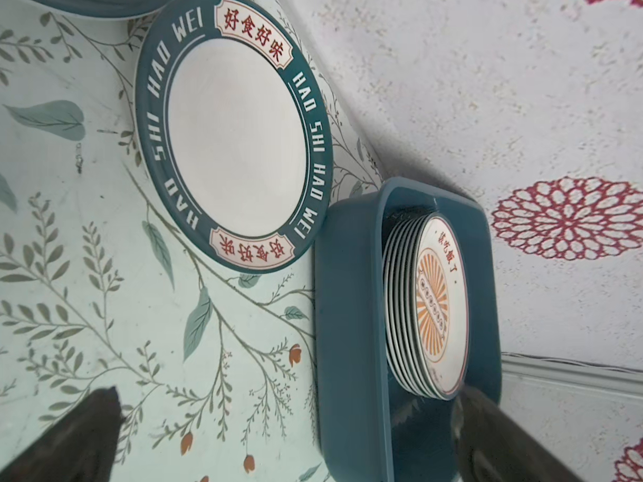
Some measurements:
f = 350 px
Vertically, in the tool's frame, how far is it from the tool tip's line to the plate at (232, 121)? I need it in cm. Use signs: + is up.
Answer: +2.4
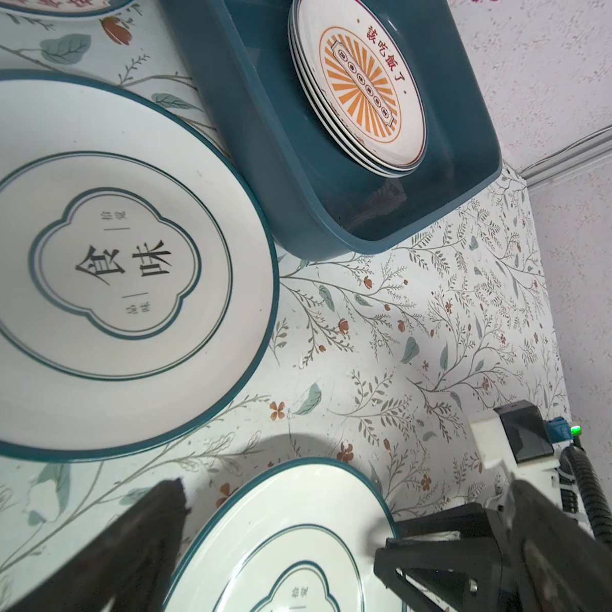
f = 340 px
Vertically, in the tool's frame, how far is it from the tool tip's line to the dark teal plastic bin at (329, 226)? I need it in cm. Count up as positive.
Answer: +3.6
